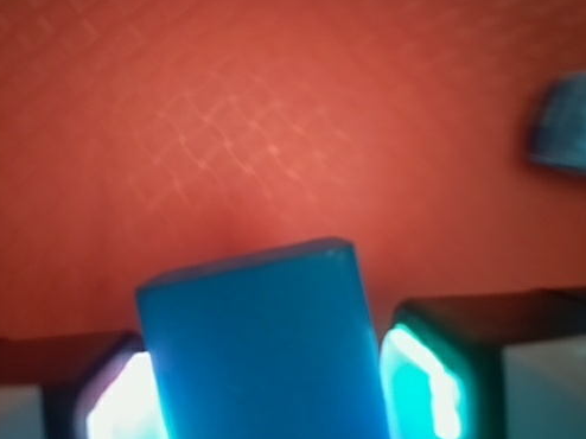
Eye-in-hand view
Guess how far the point at (508,78) is from the lens. Reply in plain English.
Answer:
The image puts the point at (508,78) at a depth of 10.9 cm.
Which is nearer to us in this shot, the point at (212,348) or the point at (375,135)? Reply in plain English.
Answer:
In the comparison between the point at (212,348) and the point at (375,135), the closer to the camera is the point at (212,348).
is the point at (70,142) behind the point at (575,275) depth-wise
Yes or no?
Answer:
No.
